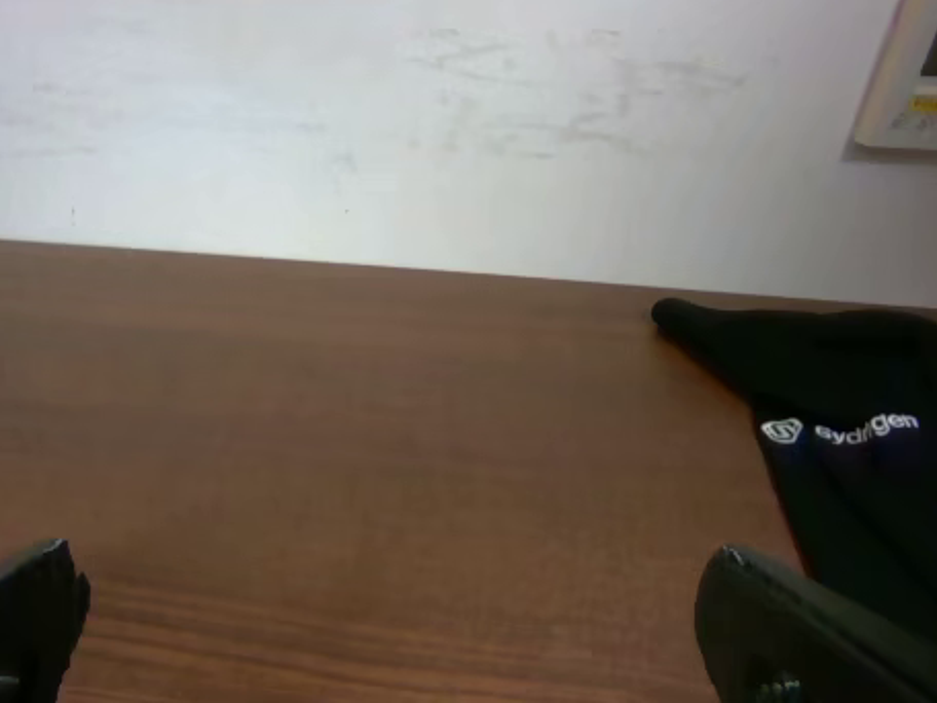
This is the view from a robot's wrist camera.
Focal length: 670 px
<question>If the gripper moved a little to the left in this view, would it get closer to the small white logo @ (779, 428)? Format: JSON</question>
<answer>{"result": "no"}</answer>
<question>For the black garment @ (903, 438) to come early in a sideways sweep across the picture, which side should the sweep start on, right or left? Format: JSON</question>
<answer>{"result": "right"}</answer>
